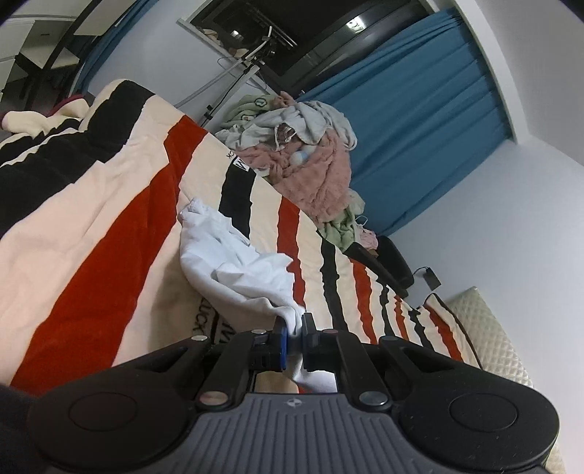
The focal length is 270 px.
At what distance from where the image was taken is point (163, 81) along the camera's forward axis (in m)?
1.415

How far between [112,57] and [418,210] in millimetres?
2834

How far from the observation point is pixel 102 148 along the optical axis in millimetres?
335

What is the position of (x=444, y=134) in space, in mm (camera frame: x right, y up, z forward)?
(1244, 990, 1844)

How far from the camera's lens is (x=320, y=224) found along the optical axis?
158.8 centimetres

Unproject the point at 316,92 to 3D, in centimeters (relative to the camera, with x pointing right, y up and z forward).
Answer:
(15.4, 109.2, 160.1)

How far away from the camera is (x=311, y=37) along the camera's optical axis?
1501 mm

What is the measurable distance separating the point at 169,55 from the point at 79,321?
1888 millimetres

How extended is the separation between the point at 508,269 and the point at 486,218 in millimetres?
507

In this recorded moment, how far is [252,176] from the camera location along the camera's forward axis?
0.816 m

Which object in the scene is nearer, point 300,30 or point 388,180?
point 300,30

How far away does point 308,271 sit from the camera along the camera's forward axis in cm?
78.7

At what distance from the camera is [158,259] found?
361mm

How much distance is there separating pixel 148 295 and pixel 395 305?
1.198 meters

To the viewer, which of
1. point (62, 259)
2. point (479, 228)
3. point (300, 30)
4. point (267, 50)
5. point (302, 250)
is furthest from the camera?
point (479, 228)

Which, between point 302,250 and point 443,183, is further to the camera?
point 443,183

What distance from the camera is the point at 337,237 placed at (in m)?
1.693

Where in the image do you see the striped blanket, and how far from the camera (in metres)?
(91, 218), 0.282 metres
